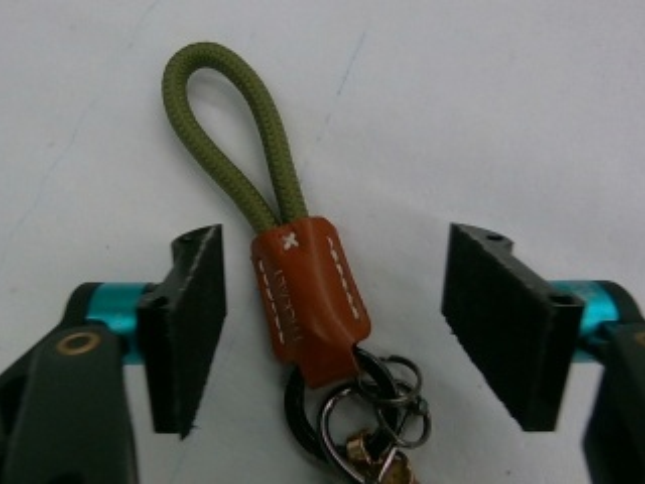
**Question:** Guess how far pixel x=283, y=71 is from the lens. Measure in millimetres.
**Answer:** Close to 139 millimetres.

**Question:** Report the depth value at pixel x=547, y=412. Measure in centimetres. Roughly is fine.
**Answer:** Approximately 7 centimetres.

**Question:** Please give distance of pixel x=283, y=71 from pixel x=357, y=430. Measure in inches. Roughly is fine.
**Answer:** Around 4 inches.

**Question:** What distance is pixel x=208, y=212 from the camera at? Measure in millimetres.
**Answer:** 124 millimetres or so.

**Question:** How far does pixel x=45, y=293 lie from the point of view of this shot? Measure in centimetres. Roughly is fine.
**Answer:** The camera is 12 centimetres from pixel x=45, y=293.

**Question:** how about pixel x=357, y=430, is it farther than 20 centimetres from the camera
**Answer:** no

